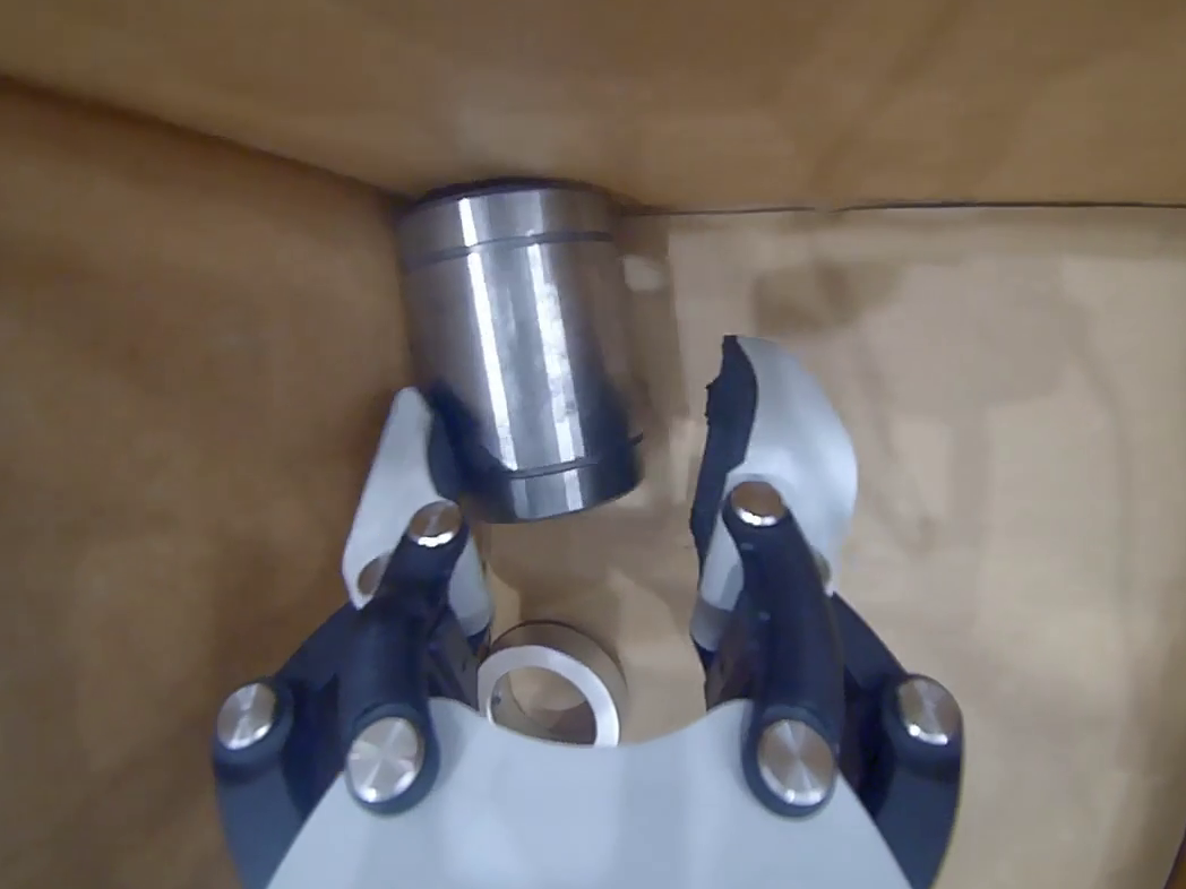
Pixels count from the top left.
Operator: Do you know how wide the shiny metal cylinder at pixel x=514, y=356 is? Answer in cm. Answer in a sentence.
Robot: Edge to edge, the shiny metal cylinder at pixel x=514, y=356 spans 5cm.
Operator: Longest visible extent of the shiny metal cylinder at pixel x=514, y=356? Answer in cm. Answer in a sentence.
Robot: The object referred to as the shiny metal cylinder at pixel x=514, y=356 is roughly 7cm long.
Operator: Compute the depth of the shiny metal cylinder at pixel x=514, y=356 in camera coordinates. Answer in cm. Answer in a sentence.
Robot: The distance between the lens and the shiny metal cylinder at pixel x=514, y=356 is 11cm.
